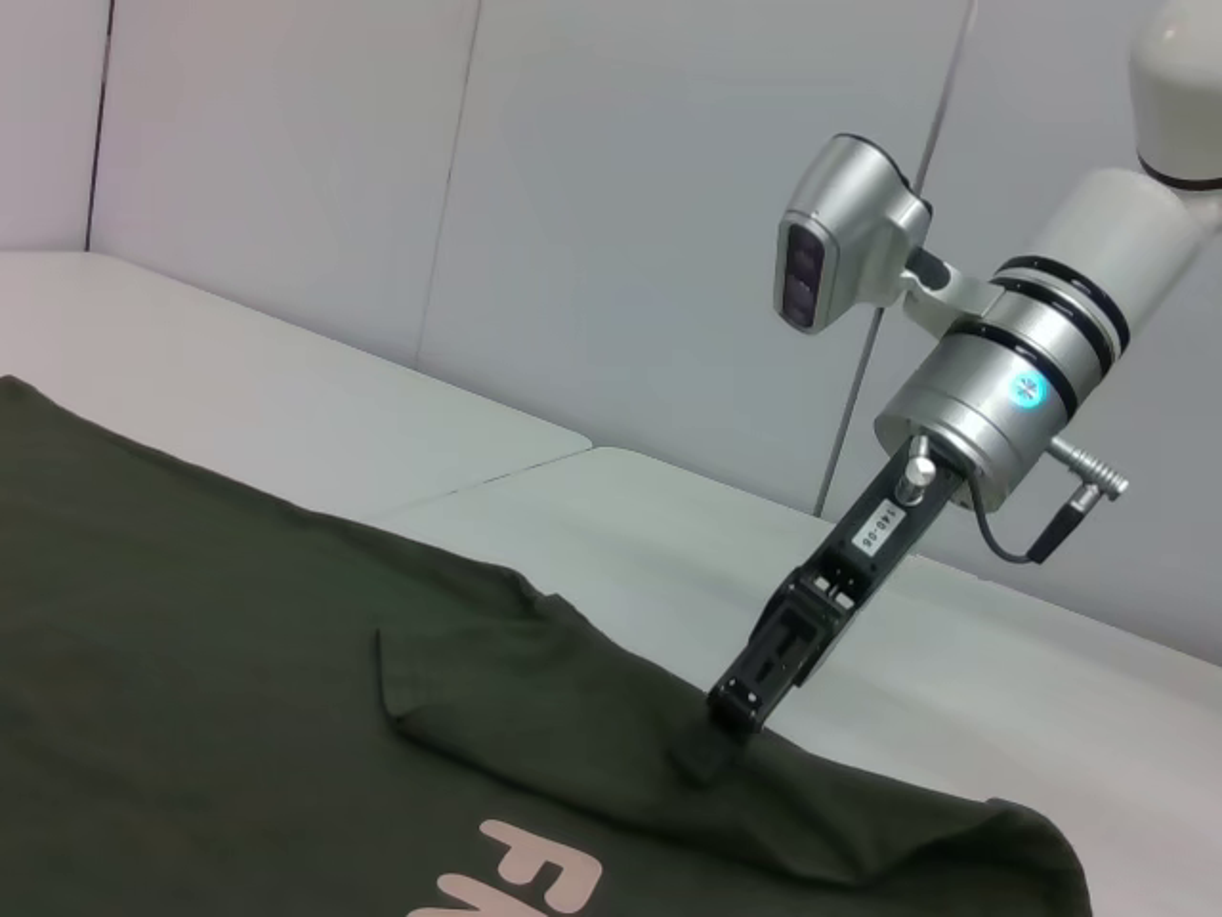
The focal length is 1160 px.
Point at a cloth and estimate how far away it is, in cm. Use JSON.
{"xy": [277, 707], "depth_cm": 45.3}
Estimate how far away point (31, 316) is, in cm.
88.1
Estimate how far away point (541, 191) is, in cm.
92.5
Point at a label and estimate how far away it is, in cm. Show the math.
Position in the image: (871, 535)
Edges: (861, 549), (896, 505)
Span in pixels = √((896 − 861)² + (549 − 505)²) = 56 px
Physical span ≈ 2.1 cm
Depth = focal length × physical span / span in pixels = 1160 × 2.1 / 56 = 43.5 cm
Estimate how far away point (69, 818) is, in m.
0.368
